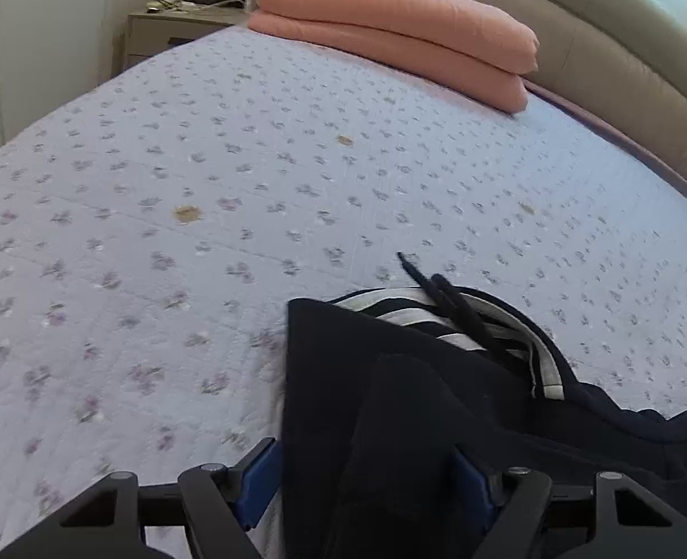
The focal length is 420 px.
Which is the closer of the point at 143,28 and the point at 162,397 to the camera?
the point at 162,397

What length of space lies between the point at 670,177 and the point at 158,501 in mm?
1763

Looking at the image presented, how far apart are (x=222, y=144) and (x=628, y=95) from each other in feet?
4.837

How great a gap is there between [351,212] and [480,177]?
0.770 feet

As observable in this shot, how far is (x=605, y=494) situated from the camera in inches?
2.77

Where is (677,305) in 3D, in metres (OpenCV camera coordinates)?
(0.483, 0.017, 0.473)

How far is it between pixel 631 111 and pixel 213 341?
1.607 m

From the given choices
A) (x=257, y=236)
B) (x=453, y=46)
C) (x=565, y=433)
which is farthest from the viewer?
(x=453, y=46)

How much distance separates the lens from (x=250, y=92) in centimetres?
48.2

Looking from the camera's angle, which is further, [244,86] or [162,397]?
[244,86]

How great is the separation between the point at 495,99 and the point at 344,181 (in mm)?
612

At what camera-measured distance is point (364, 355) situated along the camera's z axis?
0.621 ft

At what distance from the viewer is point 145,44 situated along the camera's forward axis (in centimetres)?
120.6

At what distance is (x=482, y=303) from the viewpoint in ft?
0.780

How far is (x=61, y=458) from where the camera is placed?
0.149 m

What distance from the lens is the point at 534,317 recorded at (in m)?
0.322

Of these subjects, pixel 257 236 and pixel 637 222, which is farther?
pixel 637 222

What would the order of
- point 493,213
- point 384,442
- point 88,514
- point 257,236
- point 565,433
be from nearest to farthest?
point 88,514 < point 384,442 < point 565,433 < point 257,236 < point 493,213

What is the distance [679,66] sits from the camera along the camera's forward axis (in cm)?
106.0

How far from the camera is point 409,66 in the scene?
2.578ft

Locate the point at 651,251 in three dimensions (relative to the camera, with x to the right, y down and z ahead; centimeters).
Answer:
(51.8, -7.0, 58.2)

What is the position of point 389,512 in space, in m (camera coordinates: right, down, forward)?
(0.016, 0.082, 0.133)

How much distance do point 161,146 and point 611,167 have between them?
101.9 centimetres
